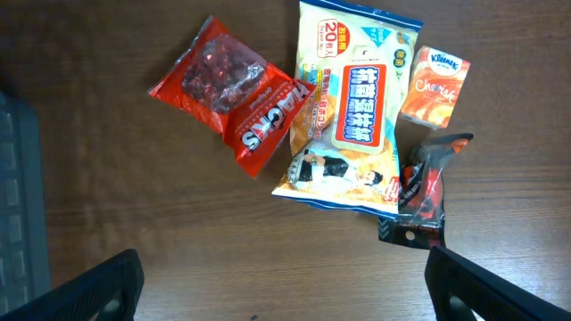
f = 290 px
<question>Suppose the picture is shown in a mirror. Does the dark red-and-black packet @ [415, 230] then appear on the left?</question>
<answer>yes</answer>
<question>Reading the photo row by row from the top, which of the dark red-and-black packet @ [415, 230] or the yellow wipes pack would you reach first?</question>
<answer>the yellow wipes pack</answer>
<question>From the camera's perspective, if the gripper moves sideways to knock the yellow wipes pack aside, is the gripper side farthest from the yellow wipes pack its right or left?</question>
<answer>left</answer>
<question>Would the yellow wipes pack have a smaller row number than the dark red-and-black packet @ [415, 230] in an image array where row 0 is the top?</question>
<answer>yes</answer>
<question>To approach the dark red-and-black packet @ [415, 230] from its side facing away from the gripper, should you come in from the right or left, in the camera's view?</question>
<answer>right</answer>
